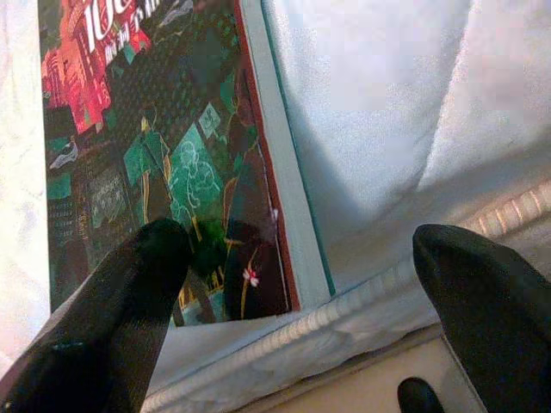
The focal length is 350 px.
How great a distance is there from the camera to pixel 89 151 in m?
0.150

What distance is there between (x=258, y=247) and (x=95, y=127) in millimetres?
103

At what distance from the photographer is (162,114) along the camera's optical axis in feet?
0.407

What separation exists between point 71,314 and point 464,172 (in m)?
0.113

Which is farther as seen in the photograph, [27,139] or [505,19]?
[27,139]

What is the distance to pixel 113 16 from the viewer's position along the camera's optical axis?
150 millimetres

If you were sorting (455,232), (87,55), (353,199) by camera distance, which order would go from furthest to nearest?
1. (87,55)
2. (353,199)
3. (455,232)

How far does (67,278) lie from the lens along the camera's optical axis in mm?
146

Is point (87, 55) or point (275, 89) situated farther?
point (87, 55)

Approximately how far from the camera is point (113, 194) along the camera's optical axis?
13.6 cm

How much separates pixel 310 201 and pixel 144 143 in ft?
0.213

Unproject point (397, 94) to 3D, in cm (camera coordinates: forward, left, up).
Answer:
(10.6, -3.7, 3.3)

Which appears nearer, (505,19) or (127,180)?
(505,19)

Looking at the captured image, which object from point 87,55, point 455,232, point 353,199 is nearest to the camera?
point 455,232

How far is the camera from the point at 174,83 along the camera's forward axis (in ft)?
0.400

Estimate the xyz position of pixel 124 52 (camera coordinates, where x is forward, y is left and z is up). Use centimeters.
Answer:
(14.2, 6.3, 6.2)

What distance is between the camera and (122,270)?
0.230 ft

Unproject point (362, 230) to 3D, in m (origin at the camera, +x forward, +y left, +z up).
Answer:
(0.125, -0.031, -0.010)

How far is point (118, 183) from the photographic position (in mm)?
134

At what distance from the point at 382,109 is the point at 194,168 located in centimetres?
6.3

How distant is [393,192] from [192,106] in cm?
7.3

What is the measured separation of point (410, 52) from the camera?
102 mm

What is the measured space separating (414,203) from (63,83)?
174 mm
